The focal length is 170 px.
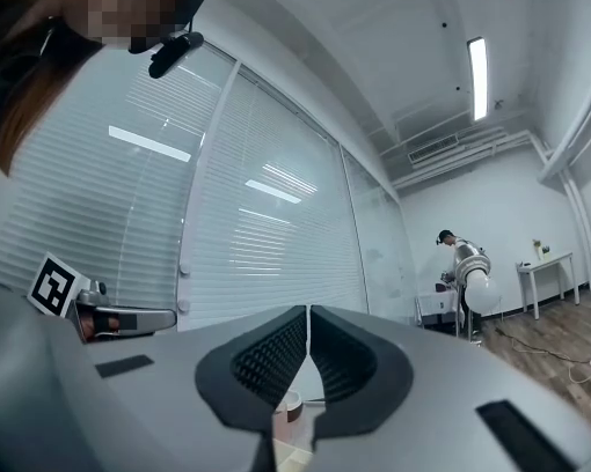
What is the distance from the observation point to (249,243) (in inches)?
25.22

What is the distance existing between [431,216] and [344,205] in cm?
265.2

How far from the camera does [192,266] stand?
0.481m

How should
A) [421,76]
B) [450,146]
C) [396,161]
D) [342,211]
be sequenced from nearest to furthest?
[342,211], [421,76], [450,146], [396,161]

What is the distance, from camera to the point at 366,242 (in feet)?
4.463

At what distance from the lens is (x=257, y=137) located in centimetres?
79.2

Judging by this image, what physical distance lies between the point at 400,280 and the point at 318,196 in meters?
1.579

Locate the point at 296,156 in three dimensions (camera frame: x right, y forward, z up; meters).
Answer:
(-0.001, 0.984, 0.473)

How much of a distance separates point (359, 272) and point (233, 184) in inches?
37.94

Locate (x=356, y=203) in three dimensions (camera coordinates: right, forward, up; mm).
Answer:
(514, 1411, 277)

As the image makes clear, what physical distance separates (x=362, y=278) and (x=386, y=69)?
2.471 meters

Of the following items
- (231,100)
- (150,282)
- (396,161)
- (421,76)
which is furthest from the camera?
(396,161)

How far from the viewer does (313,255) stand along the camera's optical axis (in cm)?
87.7

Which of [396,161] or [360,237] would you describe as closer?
[360,237]

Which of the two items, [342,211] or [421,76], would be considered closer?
[342,211]

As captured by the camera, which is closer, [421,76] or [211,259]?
[211,259]

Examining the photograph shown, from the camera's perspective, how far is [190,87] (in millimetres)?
551

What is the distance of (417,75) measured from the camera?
4.719 feet

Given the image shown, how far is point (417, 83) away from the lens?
155.3cm

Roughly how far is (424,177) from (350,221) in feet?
8.510

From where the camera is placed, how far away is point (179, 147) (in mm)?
504

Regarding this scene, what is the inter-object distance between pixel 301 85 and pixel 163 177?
5.023 ft

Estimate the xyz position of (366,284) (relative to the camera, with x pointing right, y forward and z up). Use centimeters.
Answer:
(50.2, 117.8, -35.0)
